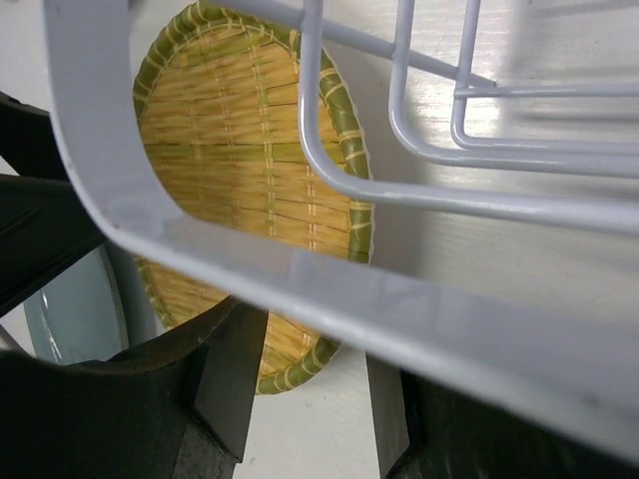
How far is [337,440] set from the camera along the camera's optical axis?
0.586ft

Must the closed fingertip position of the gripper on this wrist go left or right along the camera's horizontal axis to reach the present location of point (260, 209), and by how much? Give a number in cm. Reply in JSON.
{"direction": "left", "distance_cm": 2.4}

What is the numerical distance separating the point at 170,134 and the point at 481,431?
0.20 meters

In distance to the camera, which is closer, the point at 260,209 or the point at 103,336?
the point at 260,209

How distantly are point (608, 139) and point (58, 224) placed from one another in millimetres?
180

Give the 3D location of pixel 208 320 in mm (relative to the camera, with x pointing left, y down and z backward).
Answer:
(30, 21, -99)

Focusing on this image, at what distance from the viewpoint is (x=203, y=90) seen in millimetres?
177

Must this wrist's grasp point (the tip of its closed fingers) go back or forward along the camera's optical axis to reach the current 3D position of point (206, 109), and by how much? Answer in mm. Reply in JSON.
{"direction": "forward", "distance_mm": 31}

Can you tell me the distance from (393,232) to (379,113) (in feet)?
0.15

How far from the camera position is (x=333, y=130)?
0.432ft

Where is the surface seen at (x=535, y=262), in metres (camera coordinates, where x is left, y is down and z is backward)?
(-0.063, 0.008, -0.118)

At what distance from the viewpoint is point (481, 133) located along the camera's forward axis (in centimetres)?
12.4

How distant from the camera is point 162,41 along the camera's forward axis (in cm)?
17.7

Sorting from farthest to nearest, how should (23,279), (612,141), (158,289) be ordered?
(158,289), (23,279), (612,141)

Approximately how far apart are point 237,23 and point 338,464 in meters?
0.20

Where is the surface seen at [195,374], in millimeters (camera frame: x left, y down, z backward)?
(24, 25, -70)

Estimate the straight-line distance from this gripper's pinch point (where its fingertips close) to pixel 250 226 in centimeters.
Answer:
4.7

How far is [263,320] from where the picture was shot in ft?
0.44

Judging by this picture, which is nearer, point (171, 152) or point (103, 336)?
point (171, 152)

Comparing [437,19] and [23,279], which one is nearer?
[437,19]

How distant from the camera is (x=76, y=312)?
1.149 ft

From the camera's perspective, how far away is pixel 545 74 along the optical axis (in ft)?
0.36

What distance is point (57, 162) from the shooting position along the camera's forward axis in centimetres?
22.4

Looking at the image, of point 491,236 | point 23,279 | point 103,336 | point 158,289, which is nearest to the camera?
point 491,236

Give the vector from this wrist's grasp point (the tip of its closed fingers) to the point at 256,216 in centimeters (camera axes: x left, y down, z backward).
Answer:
(2.6, -2.8, -2.5)

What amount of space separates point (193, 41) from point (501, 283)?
15.9 centimetres

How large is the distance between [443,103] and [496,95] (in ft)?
0.06
